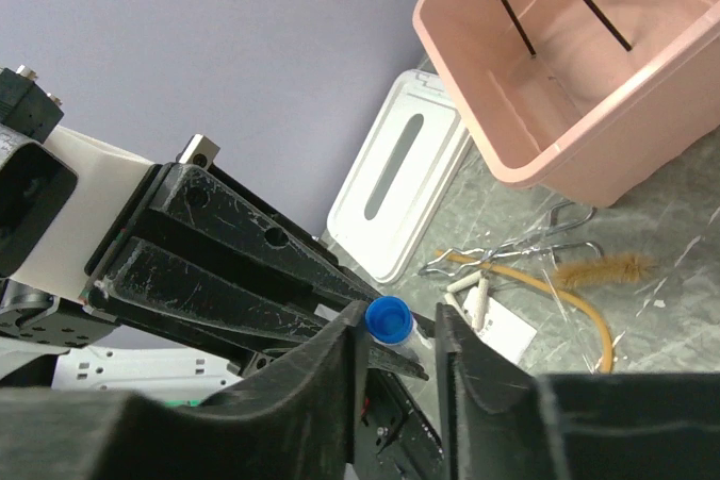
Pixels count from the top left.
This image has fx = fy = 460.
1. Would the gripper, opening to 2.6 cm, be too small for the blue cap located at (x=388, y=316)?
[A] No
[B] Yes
A
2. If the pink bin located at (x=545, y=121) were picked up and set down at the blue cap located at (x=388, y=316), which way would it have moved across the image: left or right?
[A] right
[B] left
B
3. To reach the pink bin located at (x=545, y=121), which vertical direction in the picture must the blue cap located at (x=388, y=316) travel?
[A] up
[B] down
A
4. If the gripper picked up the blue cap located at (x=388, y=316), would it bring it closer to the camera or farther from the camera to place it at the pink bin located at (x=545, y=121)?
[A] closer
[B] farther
B
